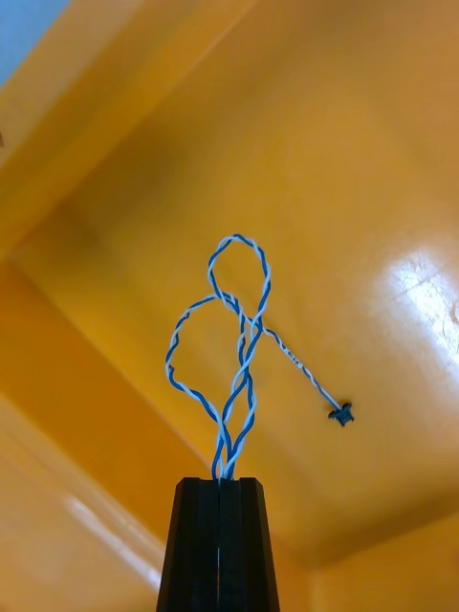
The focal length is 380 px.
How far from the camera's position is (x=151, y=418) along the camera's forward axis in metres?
0.237

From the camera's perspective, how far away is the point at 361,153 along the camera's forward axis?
0.175 meters

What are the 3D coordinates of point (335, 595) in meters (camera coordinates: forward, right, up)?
(0.256, 0.078, -0.199)

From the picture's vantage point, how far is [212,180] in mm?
188

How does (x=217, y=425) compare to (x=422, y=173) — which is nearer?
(x=422, y=173)

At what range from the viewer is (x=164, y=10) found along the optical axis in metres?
0.121

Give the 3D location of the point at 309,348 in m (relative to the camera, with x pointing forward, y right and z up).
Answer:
(0.214, 0.050, -0.024)

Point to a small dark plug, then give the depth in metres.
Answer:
[339, 414], 0.225 metres

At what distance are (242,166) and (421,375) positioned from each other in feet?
0.495

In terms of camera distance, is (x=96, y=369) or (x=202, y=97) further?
(x=96, y=369)

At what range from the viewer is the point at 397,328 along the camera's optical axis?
0.203 metres

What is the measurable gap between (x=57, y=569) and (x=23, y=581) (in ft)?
0.136

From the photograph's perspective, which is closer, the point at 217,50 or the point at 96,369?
the point at 217,50

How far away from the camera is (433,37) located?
0.156 m

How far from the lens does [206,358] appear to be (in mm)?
225

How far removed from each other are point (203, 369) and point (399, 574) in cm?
18.0

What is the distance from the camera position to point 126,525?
0.191 m

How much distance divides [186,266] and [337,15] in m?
0.131
